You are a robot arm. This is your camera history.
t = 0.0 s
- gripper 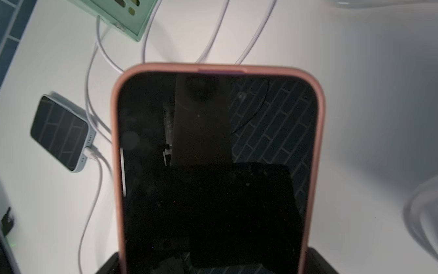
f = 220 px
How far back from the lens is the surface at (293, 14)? approximately 21.4 centimeters
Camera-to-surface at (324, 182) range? approximately 18.6 centimeters
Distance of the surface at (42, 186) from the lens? approximately 33.5 centimeters
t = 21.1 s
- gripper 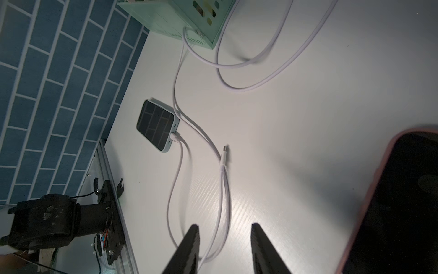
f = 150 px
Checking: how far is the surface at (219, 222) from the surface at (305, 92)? approximately 16.7 centimeters
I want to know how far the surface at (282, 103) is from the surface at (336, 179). approximately 8.6 centimeters
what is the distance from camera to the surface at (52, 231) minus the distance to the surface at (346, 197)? approximately 15.0 centimeters
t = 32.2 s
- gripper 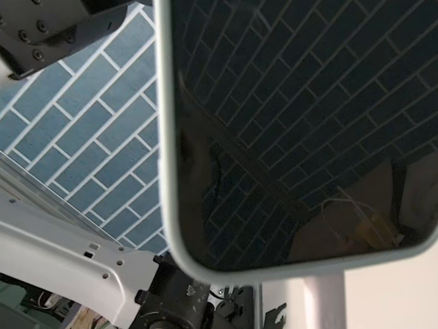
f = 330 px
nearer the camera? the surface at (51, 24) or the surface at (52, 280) the surface at (51, 24)
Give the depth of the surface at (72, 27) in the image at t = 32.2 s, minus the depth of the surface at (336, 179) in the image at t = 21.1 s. 7.1 centimeters
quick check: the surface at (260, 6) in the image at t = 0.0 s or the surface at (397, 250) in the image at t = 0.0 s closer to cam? the surface at (397, 250) in the image at t = 0.0 s
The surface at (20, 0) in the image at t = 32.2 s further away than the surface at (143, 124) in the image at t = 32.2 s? no
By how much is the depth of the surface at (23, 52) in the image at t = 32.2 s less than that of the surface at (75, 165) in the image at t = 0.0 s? 8.1 centimeters
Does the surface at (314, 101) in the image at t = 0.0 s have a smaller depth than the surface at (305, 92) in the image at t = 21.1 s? yes
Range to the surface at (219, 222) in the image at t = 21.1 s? approximately 18.7 centimeters
